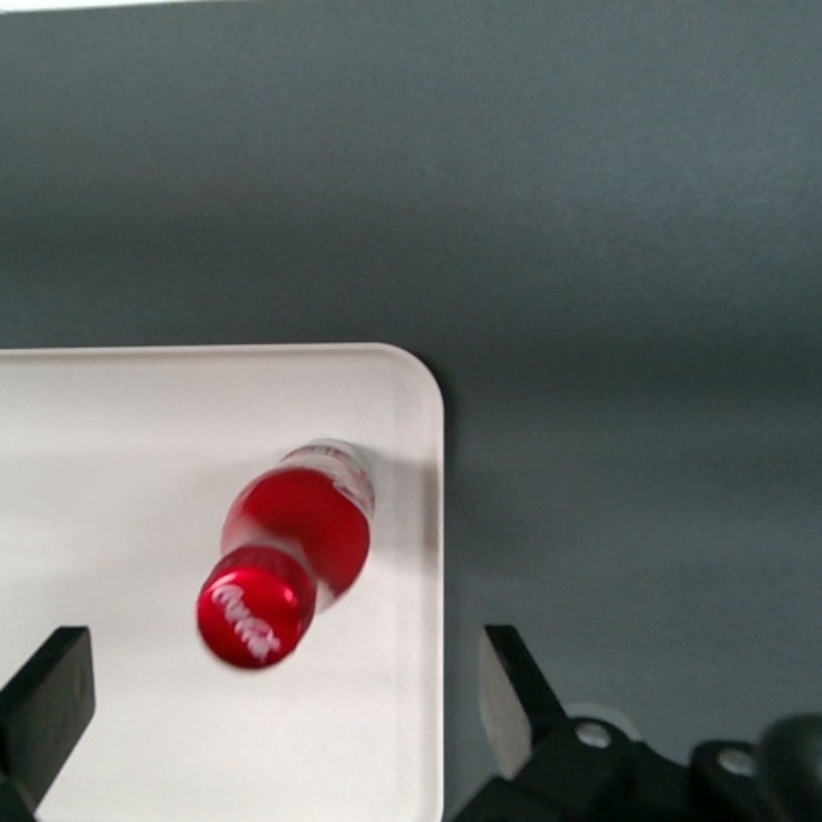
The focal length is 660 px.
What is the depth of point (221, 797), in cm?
35.1
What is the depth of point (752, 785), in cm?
8.5
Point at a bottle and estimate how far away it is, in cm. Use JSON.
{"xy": [283, 574], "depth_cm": 15.9}
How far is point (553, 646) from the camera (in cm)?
33.4
